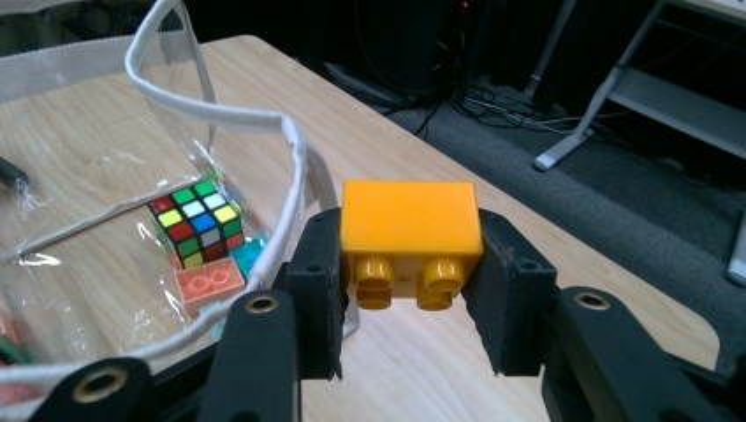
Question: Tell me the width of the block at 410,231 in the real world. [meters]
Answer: 0.030 meters.

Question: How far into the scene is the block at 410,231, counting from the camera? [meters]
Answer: 0.082 meters.

